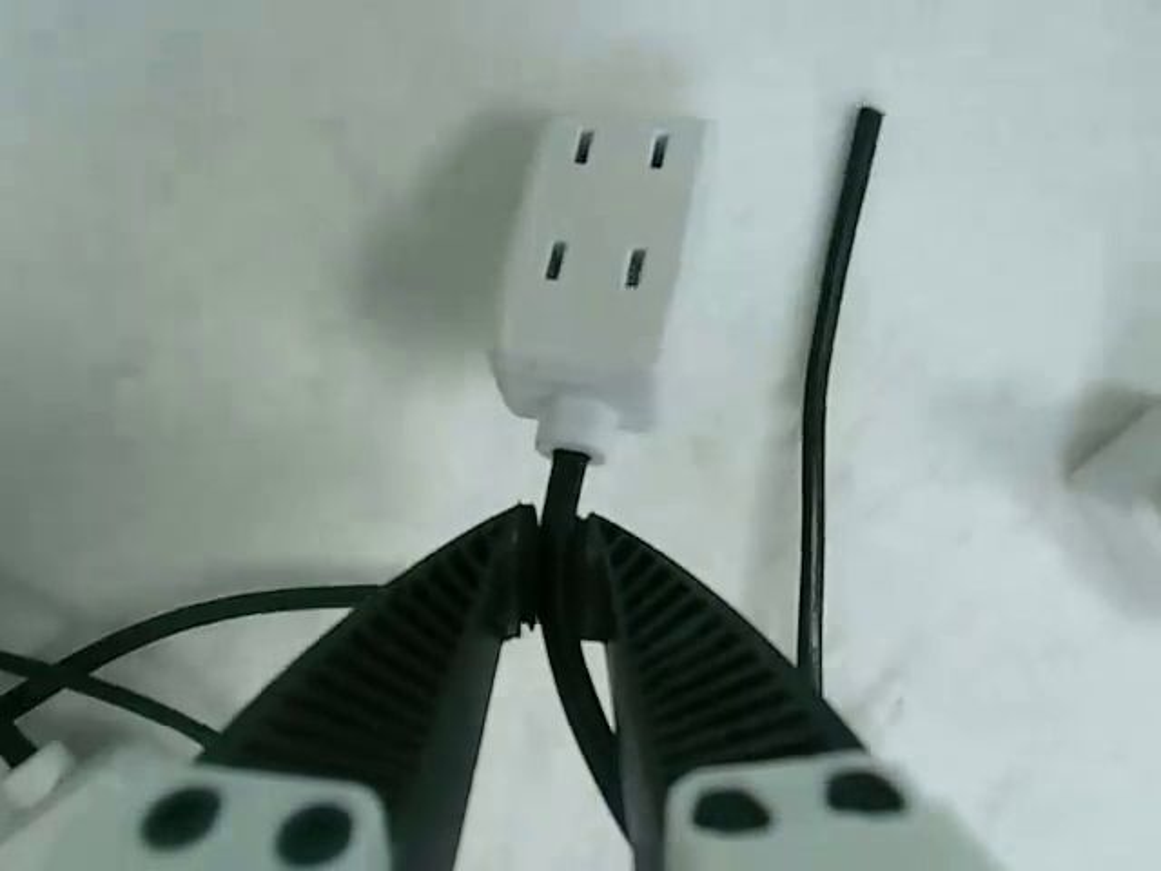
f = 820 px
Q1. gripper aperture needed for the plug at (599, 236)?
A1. It's about 2.7 centimetres across.

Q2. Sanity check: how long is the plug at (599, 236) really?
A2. close to 5.4 centimetres

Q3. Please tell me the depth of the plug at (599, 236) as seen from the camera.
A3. The camera is 13.0 centimetres from the plug at (599, 236).

